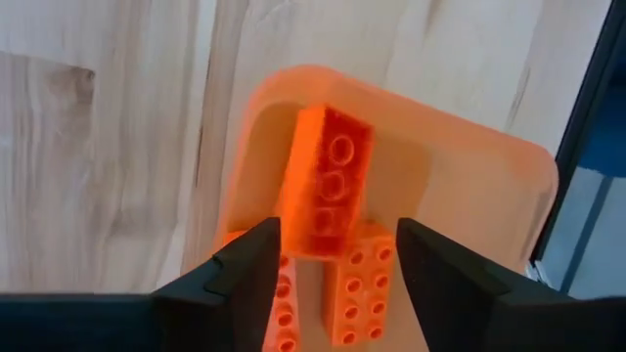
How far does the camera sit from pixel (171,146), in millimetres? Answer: 151 mm
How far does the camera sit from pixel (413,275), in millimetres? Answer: 92 mm
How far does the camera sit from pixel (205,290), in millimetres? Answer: 59 mm
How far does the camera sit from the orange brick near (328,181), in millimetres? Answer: 126 mm
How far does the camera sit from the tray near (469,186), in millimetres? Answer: 206 mm
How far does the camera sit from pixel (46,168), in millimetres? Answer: 139 mm
